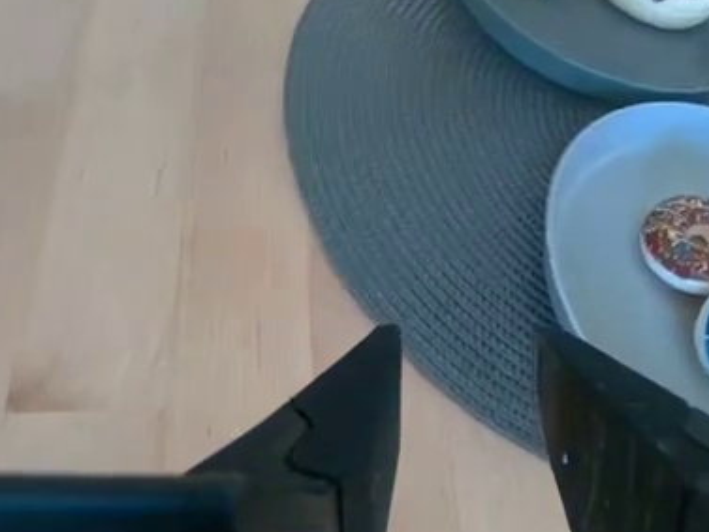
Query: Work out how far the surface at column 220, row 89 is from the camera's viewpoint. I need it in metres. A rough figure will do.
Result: 0.28 m.
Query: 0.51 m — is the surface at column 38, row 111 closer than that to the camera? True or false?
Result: True.
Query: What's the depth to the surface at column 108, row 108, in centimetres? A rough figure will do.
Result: 26 cm.
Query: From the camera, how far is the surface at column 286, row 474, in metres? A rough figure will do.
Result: 0.06 m.
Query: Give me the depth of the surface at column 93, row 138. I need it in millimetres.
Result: 252 mm.
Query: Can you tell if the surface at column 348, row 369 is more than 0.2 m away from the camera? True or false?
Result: False.
